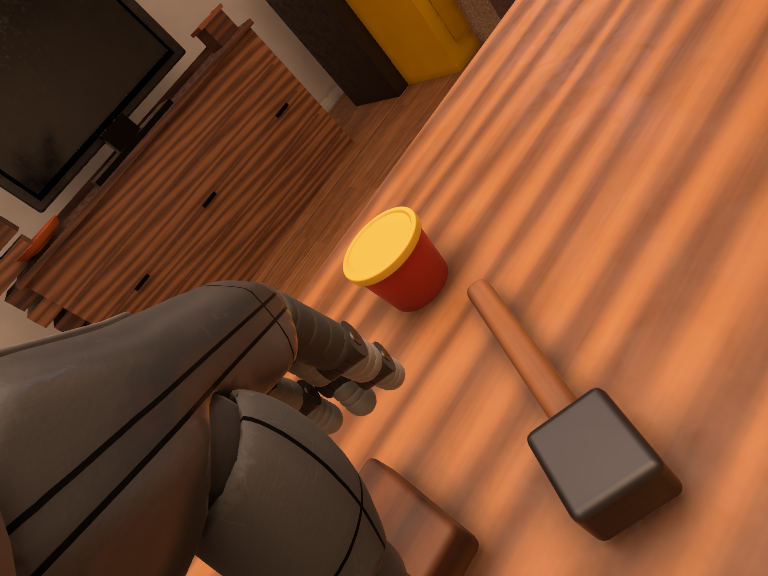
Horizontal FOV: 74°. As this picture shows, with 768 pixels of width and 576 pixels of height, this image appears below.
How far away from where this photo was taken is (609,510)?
257mm

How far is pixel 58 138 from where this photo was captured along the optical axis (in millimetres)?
2464

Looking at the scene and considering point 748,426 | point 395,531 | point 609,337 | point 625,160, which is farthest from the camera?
point 625,160

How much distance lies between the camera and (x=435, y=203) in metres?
0.599

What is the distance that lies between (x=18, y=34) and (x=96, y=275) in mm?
1137

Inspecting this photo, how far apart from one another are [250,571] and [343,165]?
3079 millimetres

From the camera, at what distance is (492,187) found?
21.40 inches

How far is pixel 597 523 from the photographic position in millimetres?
261

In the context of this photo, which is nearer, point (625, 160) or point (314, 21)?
point (625, 160)

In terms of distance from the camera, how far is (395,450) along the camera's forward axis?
1.361 ft

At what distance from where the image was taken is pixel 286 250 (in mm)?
2845

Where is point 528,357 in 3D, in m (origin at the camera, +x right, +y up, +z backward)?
(0.101, -0.049, -0.355)

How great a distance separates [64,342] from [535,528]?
307 millimetres

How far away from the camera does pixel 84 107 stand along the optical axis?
2499mm

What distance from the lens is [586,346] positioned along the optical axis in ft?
1.174

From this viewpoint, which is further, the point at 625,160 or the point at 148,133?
the point at 148,133

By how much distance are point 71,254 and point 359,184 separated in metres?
1.448

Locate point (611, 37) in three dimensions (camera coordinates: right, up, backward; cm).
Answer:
(25.3, 27.9, -56.5)

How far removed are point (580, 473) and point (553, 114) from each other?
0.409 m

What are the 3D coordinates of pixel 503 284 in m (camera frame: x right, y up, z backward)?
(0.105, 0.003, -0.447)

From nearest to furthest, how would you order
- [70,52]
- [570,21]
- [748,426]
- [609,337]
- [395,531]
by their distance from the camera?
[748,426] < [395,531] < [609,337] < [570,21] < [70,52]

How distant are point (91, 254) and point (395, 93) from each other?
192.4 cm

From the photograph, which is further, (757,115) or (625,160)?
(625,160)
